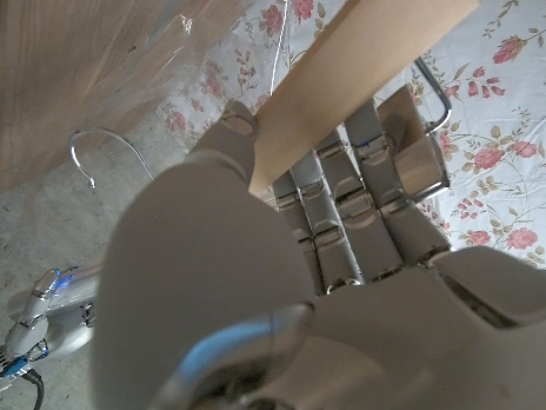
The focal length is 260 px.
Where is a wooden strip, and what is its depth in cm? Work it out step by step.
Location: (381, 31)
Opposite edges: (316, 40), (367, 99)
Apparent span = √((367 − 316)² + (99 − 40)²) = 78 px
True span ≈ 2.9 cm
Distance from the camera = focal length × true span ÷ apparent span = 260 × 2.9 ÷ 78 = 9.7 cm
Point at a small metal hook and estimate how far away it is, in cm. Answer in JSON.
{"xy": [86, 131], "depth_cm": 65.5}
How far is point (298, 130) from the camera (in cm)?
11.8
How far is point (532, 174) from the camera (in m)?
0.567
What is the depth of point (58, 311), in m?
0.407
